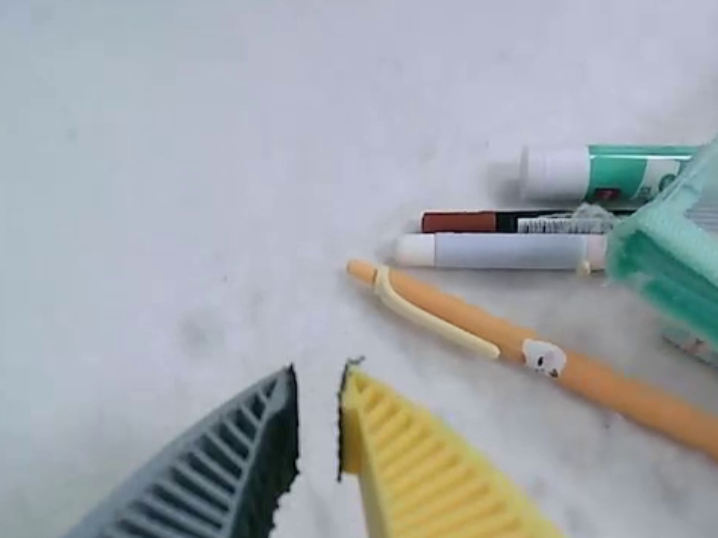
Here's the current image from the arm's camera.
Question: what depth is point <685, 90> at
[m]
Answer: Around 0.284 m.

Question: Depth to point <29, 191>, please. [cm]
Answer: Somewhere near 28.6 cm.

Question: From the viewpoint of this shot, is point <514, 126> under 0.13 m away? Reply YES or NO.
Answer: NO.

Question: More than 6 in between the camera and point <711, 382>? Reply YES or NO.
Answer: YES.

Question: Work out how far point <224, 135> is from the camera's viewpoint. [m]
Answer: 0.293 m, roughly.

